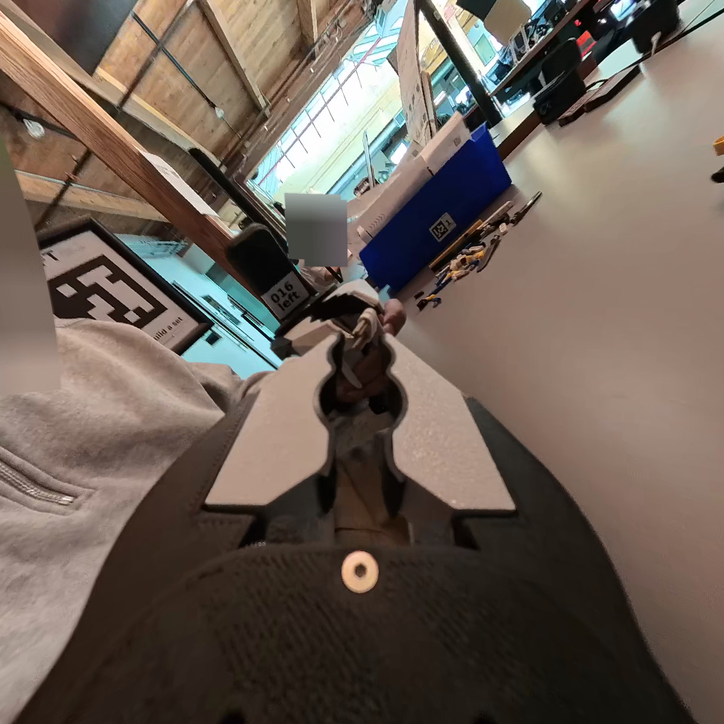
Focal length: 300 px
Operator: If I drew a straight line from the surface at [585, 305] to the surface at [471, 515], how long would it be, in centimeters? Leave out the unit.
Robot: 20
Operator: If you measured straight from the surface at [396, 680] to the surface at [702, 438] with a ruler, what would you get, in centimeters? Leave out the unit.
Robot: 14
Operator: farther from camera: the surface at [115, 246] than the surface at [471, 515]? Reply YES or NO.
Robot: YES
Operator: What's the distance from my viewpoint to the surface at [322, 18], in centimeters? Leave out the unit.
Robot: 460
Operator: Out of the surface at [396, 680] and the surface at [585, 305], which is closer in?
Robot: surface at [396, 680]
Operator: From where this photo was taken, how far away is the surface at [652, 580], in centimeters? Leave out the unit.
Robot: 10
Operator: What's the camera depth reading for the surface at [702, 438], in centimeters? Leave out the unit.
Robot: 11
